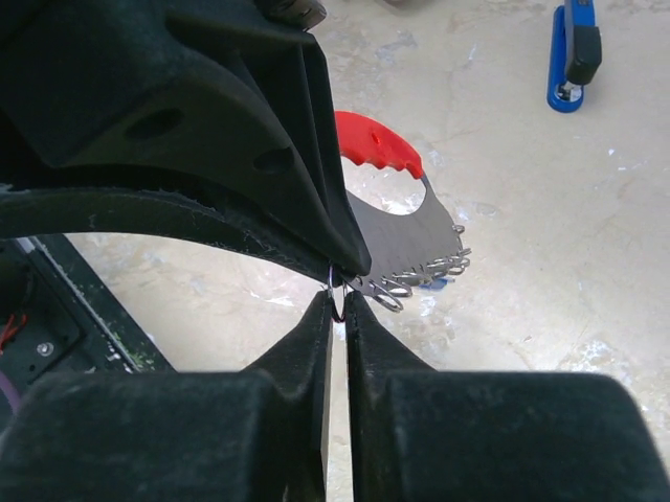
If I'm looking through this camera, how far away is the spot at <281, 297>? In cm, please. That's 41.2 cm.
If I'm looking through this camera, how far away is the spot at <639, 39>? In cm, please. That's 47.7 cm.
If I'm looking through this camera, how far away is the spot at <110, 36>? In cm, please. That's 4.2 cm.
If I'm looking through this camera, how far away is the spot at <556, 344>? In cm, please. That's 37.1 cm.
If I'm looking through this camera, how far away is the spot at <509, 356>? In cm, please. That's 37.1 cm.
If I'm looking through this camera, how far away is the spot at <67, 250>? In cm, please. That's 45.6 cm.
